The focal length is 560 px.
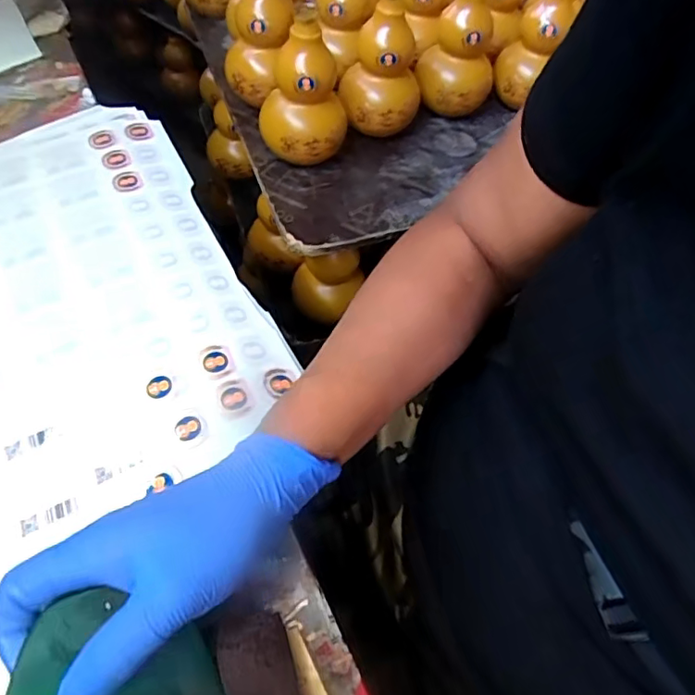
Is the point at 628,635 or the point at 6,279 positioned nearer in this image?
the point at 628,635

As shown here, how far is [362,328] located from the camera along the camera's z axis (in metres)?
0.325

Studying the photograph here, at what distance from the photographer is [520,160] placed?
11.34 inches

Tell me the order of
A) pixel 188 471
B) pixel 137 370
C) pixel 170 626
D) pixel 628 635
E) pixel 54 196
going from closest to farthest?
pixel 170 626
pixel 628 635
pixel 188 471
pixel 137 370
pixel 54 196

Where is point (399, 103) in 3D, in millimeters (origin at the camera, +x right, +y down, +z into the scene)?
(64, -301, 679)

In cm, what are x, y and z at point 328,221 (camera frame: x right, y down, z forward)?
(-2.1, -14.3, 62.8)

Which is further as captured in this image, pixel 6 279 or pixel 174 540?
pixel 6 279

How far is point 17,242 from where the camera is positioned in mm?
436

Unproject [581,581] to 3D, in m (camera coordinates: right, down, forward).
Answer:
(0.115, 0.115, 0.286)

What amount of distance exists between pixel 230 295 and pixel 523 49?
56.5 centimetres

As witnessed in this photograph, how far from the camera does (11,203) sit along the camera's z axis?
1.516 feet

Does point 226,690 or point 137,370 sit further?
point 137,370

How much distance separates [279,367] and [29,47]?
0.515 m

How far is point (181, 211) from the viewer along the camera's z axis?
0.476 meters

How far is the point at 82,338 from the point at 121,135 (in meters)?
0.234

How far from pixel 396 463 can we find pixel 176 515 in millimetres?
219

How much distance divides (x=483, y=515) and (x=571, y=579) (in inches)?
2.30

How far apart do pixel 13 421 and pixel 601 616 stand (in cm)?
35.6

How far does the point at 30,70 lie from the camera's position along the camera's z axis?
22.65 inches

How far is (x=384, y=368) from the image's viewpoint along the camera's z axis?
12.31 inches

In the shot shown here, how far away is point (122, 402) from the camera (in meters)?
0.375

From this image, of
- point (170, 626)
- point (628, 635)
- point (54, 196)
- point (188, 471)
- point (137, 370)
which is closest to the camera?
point (170, 626)

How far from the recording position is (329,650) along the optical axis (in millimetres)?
300
